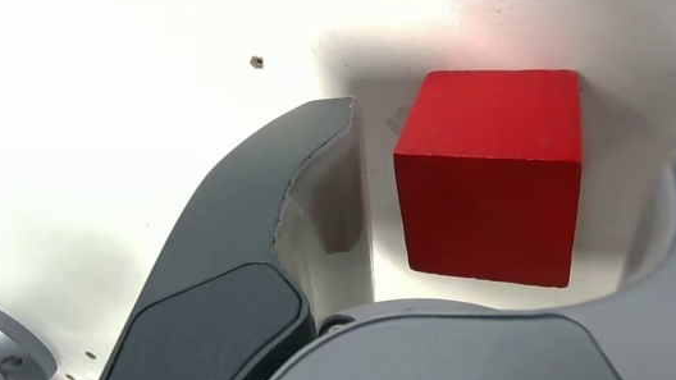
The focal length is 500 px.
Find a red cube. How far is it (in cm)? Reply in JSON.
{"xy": [489, 147], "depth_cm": 10.5}
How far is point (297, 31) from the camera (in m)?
0.148
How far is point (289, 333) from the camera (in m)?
0.065
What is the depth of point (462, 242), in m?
0.117
